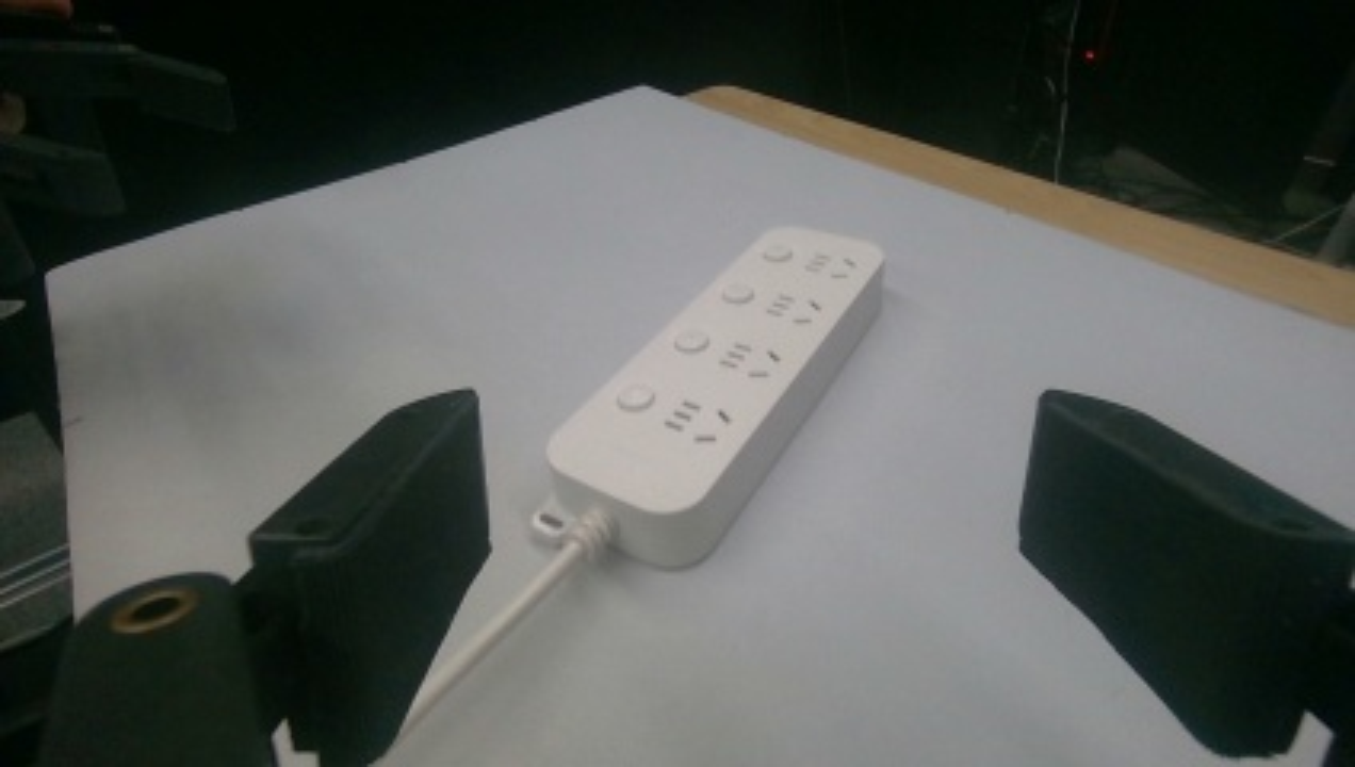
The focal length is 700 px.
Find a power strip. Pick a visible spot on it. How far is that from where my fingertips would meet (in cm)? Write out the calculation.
Where the fingertips would meet: at (731, 423), depth ≈ 11.2 cm
Power strip: at (666, 449), depth ≈ 25.5 cm
Forward = object depth - fingertip depth = 25.5 - 11.2 = 14.3 cm
Right of the fingertips ≈ -1.3 cm
Down from the fingertips ≈ 1.8 cm
Total distance = sqrt(forward^2 + right^2 + down^2) = sqrt(14.3^2 + (-1.3)^2 + 1.8^2) = 14.5 cm
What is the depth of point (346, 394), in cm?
34.5
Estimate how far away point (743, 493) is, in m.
0.266
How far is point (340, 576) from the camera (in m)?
0.061
